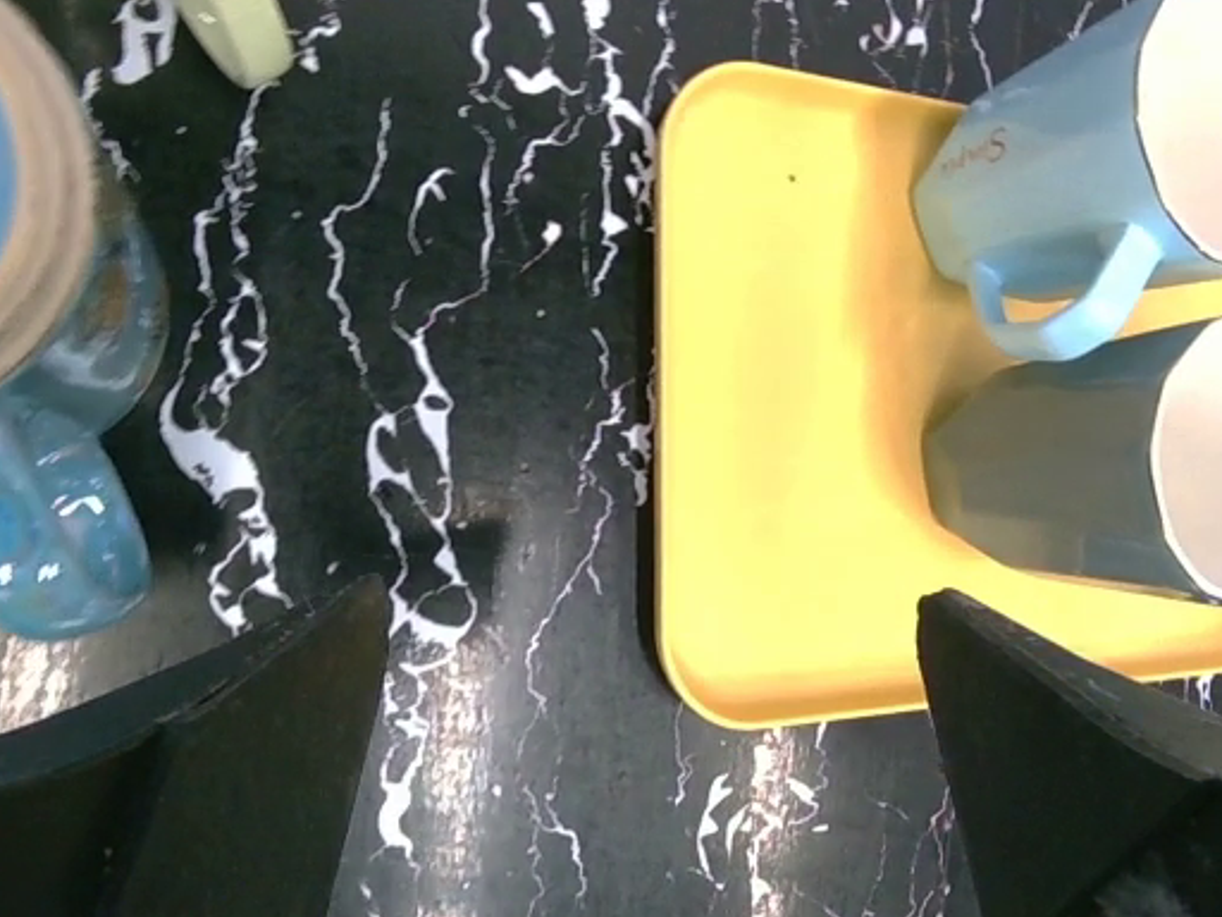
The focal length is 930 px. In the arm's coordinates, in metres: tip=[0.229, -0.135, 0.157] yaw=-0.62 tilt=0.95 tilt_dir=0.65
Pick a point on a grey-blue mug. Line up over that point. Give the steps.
Grey-blue mug: pixel (32, 302)
Spot straight below the gripper: (471, 559)
Offset right in the image ≈ -0.094 m
Offset up in the image ≈ 0.047 m
Image right, in the arm's axes = (cos(yaw), sin(yaw)) = (cos(-0.62), sin(-0.62)) = (0.814, -0.581)
Image up, in the arm's axes = (-sin(yaw), cos(yaw)) = (0.581, 0.814)
Move = offset right × image right + offset up × image up = -0.094 × (0.814, -0.581) + 0.047 × (0.581, 0.814) = (-0.049, 0.093) m
New position = tip + move = (0.229, -0.135) + (-0.049, 0.093) = (0.180, -0.042) m
Length of the move = √((-0.049)² + 0.093²) = 0.105 m
Lined up to begin with (within 0.02 m)? 0.105 ≥ 0.02, so no
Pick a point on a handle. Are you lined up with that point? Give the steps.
Handle: pixel (1087, 323)
Spot straight below the gripper: (471, 559)
Offset right in the image ≈ 0.143 m
Offset up in the image ≈ 0.068 m
Image right, in the arm's axes = (cos(yaw), sin(yaw)) = (cos(-0.62), sin(-0.62)) = (0.814, -0.581)
Image up, in the arm's axes = (-sin(yaw), cos(yaw)) = (0.581, 0.814)
Move = offset right × image right + offset up × image up = 0.143 × (0.814, -0.581) + 0.068 × (0.581, 0.814) = (0.156, -0.028) m
New position = tip + move = (0.229, -0.135) + (0.156, -0.028) = (0.385, -0.163) m
Length of the move = √(0.156² + (-0.028)²) = 0.158 m
Lined up (within 0.02 m)? 0.158 ≥ 0.02, so no
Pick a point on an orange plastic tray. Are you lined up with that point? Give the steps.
Orange plastic tray: pixel (812, 335)
Spot straight below the gripper: (471, 559)
Offset right in the image ≈ 0.116 m
Offset up in the image ≈ 0.078 m
Image right, in the arm's axes = (cos(yaw), sin(yaw)) = (cos(-0.62), sin(-0.62)) = (0.814, -0.581)
Image up, in the arm's axes = (-sin(yaw), cos(yaw)) = (0.581, 0.814)
Move = offset right × image right + offset up × image up = 0.116 × (0.814, -0.581) + 0.078 × (0.581, 0.814) = (0.140, -0.004) m
New position = tip + move = (0.229, -0.135) + (0.140, -0.004) = (0.369, -0.139) m
Length of the move = √(0.140² + (-0.004)²) = 0.140 m
Lined up (within 0.02 m)? 0.140 ≥ 0.02, so no
